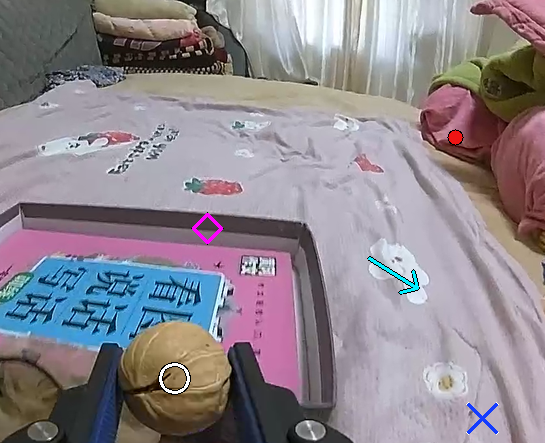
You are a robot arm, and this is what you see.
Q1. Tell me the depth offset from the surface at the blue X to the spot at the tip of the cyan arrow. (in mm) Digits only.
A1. 134

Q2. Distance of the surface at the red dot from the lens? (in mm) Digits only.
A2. 873

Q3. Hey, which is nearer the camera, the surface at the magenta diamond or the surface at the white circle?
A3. surface at the white circle

